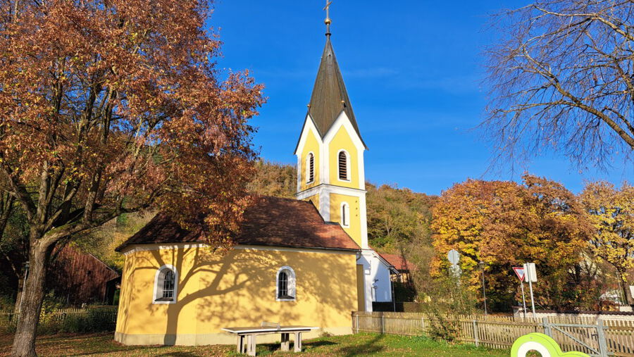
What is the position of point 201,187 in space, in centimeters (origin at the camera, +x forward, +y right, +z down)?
(1273, -364, 29)

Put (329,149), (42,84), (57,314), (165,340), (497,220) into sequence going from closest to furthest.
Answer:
(42,84), (165,340), (57,314), (329,149), (497,220)

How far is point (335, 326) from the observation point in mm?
19922

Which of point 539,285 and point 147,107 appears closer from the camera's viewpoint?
point 147,107

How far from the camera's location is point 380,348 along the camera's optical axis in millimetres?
15094

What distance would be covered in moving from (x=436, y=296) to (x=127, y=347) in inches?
488

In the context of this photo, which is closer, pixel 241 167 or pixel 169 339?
pixel 241 167

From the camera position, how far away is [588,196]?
30.1 metres

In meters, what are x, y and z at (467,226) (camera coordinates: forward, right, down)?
(35.19, 13.05, 4.16)

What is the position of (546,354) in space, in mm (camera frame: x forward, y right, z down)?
(6785, 3836, 2946)

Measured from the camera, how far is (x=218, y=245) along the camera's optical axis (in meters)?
14.2

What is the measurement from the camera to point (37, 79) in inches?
383

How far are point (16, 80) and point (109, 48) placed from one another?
2.21 m

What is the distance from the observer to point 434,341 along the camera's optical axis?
16.2 metres

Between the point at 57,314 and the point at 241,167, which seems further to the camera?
the point at 57,314

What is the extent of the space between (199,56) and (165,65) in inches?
45.8

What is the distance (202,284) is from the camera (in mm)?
17141

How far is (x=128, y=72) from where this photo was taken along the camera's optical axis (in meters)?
10.5

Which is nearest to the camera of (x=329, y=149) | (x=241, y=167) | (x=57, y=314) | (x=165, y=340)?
(x=241, y=167)

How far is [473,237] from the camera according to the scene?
3478cm

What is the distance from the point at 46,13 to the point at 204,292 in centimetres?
1144

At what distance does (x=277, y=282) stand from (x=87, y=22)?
12869mm

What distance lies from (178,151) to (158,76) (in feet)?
7.27
